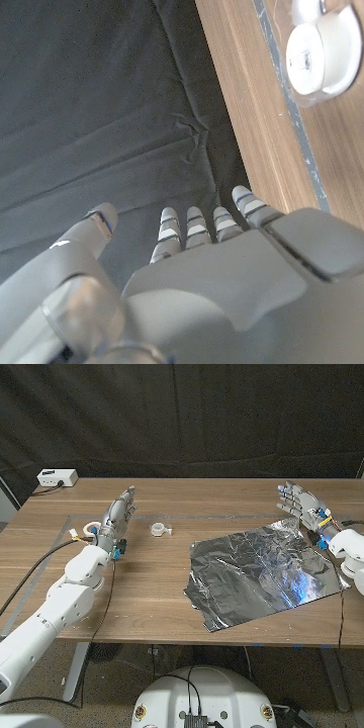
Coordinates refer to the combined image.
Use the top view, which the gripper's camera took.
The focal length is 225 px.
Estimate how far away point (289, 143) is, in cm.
25.7
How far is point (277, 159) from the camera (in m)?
0.305
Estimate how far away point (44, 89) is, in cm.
56.8
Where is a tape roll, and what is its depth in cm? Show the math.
Position in the image: (322, 51)
Endpoints: (286, 50), (360, 50)
Size in the image = 360 - 286 = 74 px
True size ≈ 4.9 cm
Distance from the camera = focal length · true size / size in the image = 225 · 4.9 / 74 = 14.9 cm
